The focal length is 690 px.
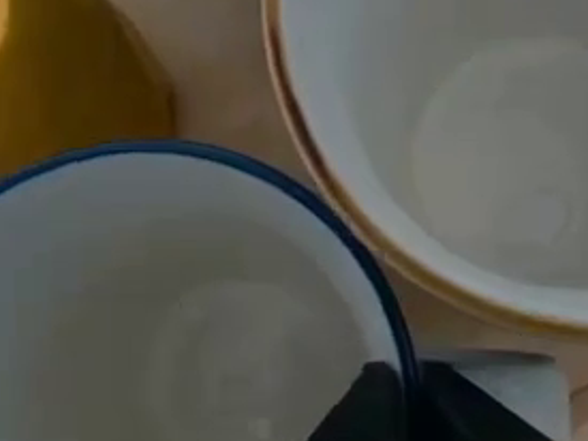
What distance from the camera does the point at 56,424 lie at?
139 millimetres

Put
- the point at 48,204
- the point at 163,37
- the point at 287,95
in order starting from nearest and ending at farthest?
the point at 287,95, the point at 48,204, the point at 163,37

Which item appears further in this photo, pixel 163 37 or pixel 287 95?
pixel 163 37

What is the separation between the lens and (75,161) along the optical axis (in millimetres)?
120

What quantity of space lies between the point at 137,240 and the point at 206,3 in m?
0.162

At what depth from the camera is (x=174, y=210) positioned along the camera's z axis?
0.130 metres

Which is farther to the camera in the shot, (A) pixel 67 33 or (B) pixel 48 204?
(A) pixel 67 33

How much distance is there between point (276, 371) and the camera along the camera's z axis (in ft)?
0.489

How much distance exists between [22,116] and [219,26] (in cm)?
13.7

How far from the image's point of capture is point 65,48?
15.8 centimetres

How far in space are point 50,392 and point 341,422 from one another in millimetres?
79

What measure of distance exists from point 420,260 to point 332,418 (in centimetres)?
2.2

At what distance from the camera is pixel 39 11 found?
0.145 metres

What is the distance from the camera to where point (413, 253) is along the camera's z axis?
0.084 m

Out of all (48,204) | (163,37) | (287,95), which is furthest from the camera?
(163,37)

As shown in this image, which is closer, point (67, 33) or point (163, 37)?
point (67, 33)

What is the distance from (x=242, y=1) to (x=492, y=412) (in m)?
0.219

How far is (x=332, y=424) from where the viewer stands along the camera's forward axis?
81 millimetres

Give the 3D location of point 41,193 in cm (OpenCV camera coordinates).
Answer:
(-4.2, -0.4, 12.2)

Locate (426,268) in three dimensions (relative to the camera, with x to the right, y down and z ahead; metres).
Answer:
(0.016, 0.006, 0.084)

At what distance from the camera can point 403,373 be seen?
0.324ft

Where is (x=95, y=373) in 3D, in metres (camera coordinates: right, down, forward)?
(-0.041, 0.032, 0.145)
